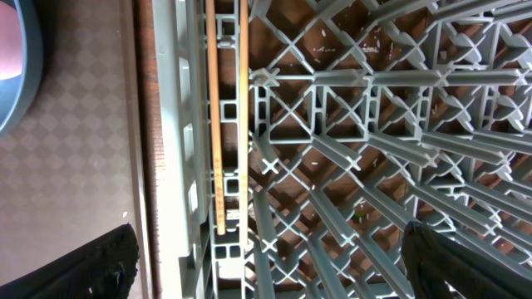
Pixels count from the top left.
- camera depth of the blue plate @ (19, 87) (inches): 6.9
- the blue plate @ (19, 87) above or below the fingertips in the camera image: above
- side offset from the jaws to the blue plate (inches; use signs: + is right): -6.3
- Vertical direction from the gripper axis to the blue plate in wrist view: up
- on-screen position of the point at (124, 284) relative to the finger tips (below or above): below
